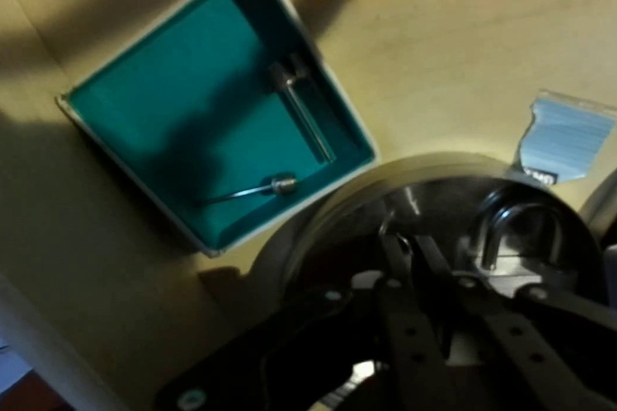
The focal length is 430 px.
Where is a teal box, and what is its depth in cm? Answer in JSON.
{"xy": [164, 88], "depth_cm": 13.9}
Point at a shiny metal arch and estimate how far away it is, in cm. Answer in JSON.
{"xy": [492, 246], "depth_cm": 16.5}
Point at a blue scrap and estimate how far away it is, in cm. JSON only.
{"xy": [565, 138], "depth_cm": 15.8}
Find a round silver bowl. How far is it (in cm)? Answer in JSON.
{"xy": [447, 160], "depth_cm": 15.8}
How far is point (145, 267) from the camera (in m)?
0.144
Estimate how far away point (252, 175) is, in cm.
15.6
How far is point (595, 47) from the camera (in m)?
0.143
